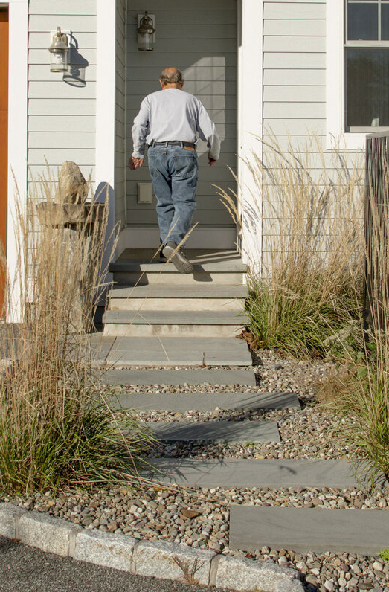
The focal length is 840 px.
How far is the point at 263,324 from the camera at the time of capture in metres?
5.64

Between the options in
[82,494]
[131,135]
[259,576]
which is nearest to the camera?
[259,576]

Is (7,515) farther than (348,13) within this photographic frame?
No

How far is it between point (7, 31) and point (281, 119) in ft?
7.41

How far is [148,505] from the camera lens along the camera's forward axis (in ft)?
11.0

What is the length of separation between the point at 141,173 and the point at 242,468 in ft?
15.8

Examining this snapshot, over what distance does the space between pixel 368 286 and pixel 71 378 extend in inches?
75.3

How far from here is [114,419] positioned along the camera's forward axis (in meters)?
3.68

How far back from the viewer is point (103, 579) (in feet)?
9.73

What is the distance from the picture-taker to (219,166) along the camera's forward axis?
807 centimetres

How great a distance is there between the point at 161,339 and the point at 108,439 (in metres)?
2.15

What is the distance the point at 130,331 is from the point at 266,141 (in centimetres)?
185

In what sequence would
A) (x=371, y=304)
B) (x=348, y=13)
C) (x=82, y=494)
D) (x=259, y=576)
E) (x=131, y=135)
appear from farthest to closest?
(x=131, y=135), (x=348, y=13), (x=371, y=304), (x=82, y=494), (x=259, y=576)

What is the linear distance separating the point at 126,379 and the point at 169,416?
2.09 ft

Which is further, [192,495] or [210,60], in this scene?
[210,60]

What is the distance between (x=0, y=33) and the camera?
21.2 feet

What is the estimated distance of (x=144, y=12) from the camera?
25.7 feet

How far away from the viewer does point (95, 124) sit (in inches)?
253

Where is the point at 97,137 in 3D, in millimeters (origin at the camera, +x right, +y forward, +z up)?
(-748, 6425, 1227)

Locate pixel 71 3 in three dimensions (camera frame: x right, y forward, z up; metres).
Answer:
(-0.97, 6.30, 2.26)

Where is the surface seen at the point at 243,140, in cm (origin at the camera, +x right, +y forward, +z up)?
(39, 657, 124)

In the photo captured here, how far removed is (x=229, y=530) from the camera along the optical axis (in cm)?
313

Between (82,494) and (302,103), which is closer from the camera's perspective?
(82,494)
